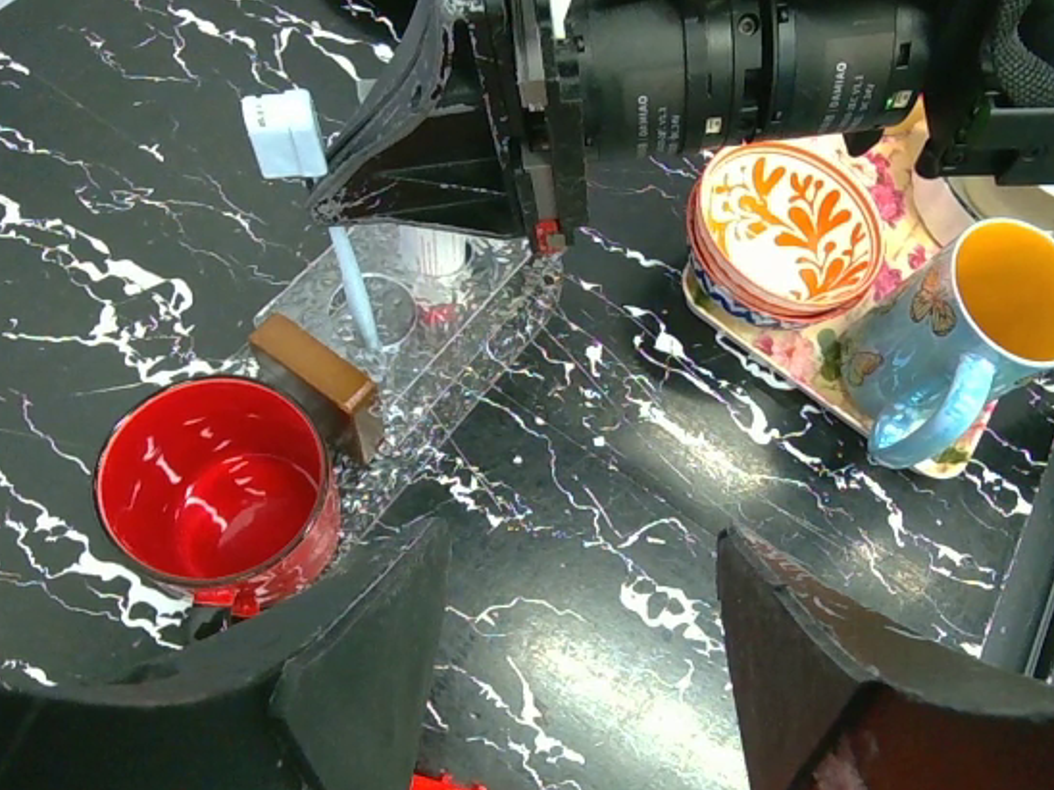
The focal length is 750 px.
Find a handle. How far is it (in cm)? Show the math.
Pixel: (901, 446)
Edge pixels: (872, 459), (996, 373)
Apparent size = √((996 − 872)² + (459 − 373)²) = 151 px
Physical size ≈ 8.1 cm
Depth = focal length × physical size / apparent size = 750 × 8.1 / 151 = 40.2 cm
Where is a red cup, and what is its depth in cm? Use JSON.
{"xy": [216, 494], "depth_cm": 36.8}
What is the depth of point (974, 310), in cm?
43.6
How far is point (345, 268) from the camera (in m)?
0.314
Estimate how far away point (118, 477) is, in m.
0.298
